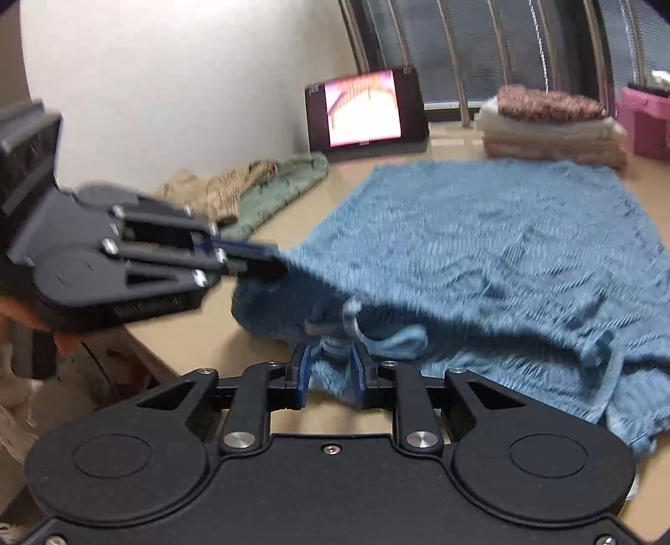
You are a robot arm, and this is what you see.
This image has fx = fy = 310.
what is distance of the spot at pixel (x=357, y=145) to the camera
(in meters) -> 0.691m
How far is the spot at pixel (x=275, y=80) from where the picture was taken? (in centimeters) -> 66.3cm
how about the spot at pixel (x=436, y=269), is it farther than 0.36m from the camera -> No
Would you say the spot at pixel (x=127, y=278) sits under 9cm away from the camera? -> No
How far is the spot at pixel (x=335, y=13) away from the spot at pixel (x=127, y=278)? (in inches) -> 40.3in
